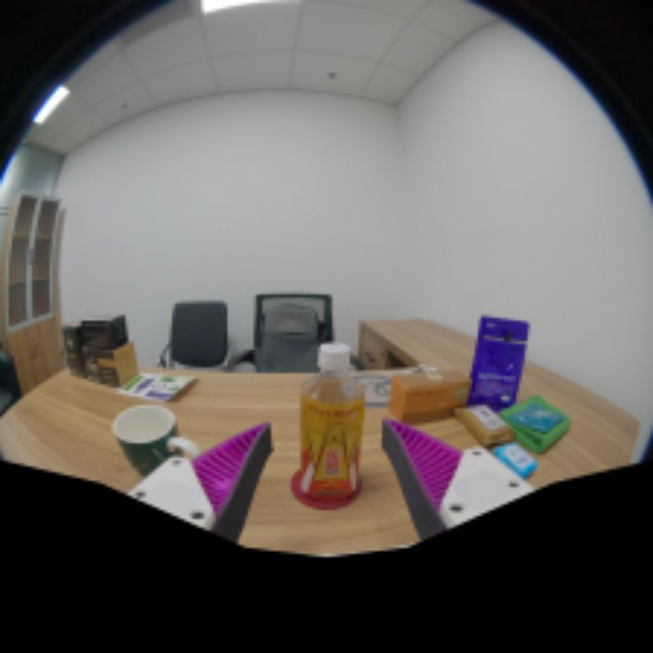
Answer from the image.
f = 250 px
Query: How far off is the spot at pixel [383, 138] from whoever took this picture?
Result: about 1.67 metres
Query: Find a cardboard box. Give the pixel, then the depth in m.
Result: [421, 392], 0.46 metres
